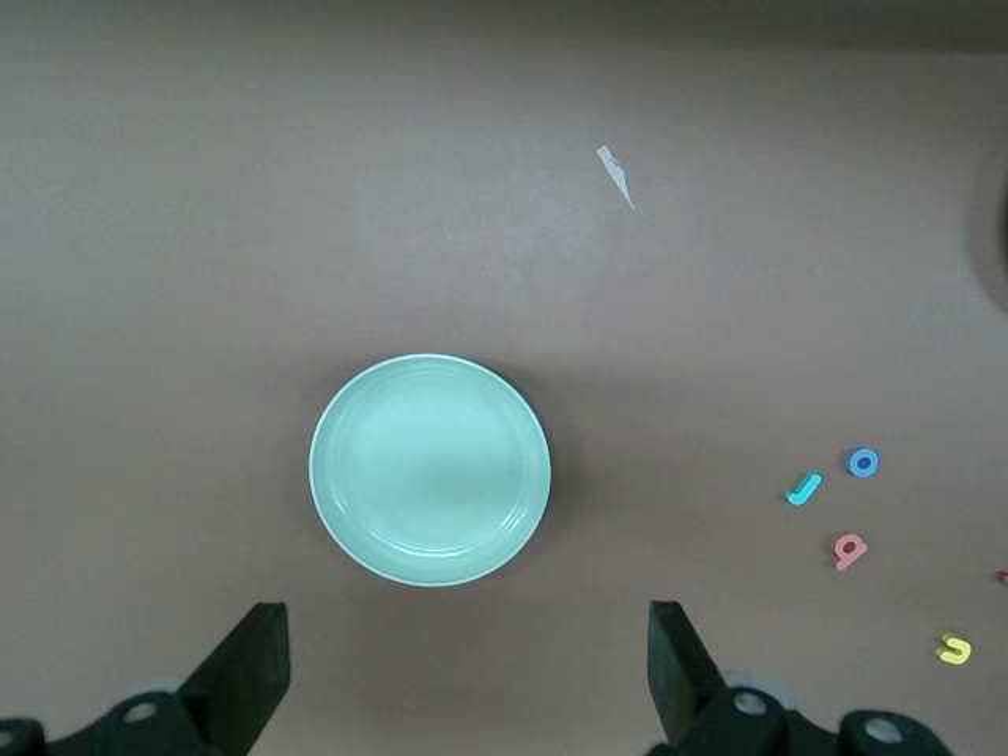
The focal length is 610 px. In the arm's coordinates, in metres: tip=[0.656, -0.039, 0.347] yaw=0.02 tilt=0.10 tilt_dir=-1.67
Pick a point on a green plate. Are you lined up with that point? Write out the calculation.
Green plate: at (429, 463)
Where the gripper would land: (500, 386)
Error right in the image ≈ -0.063 m
Error up in the image ≈ -0.069 m
Image right, in the arm's axes = (cos(yaw), sin(yaw)) = (cos(0.02), sin(0.02)) = (1.000, 0.020)
Image up, in the arm's axes = (-sin(yaw), cos(yaw)) = (-0.020, 1.000)
Move = error right * image right + error up * image up = -0.063 * (1.000, 0.020) + (-0.069) * (-0.020, 1.000) = (-0.062, -0.070) m
Goal = tip + move = (0.656, -0.039) + (-0.062, -0.070) = (0.594, -0.109) m
Distance to move = sqrt((-0.062)^2 + (-0.070)^2) = 0.094 m
Lined up (within 0.02 m)? 0.094 >= 0.02, so no
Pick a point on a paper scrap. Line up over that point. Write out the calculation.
Paper scrap: at (604, 150)
Where the gripper would land: (500, 386)
Error right in the image ≈ 0.086 m
Error up in the image ≈ 0.183 m
Image right, in the arm's axes = (cos(yaw), sin(yaw)) = (cos(0.02), sin(0.02)) = (1.000, 0.020)
Image up, in the arm's axes = (-sin(yaw), cos(yaw)) = (-0.020, 1.000)
Move = error right * image right + error up * image up = 0.086 * (1.000, 0.020) + 0.183 * (-0.020, 1.000) = (0.082, 0.185) m
Goal = tip + move = (0.656, -0.039) + (0.082, 0.185) = (0.738, 0.146) m
Distance to move = sqrt(0.082^2 + 0.185^2) = 0.202 m
Lined up already (within 0.02 m)? 0.202 >= 0.02, so no
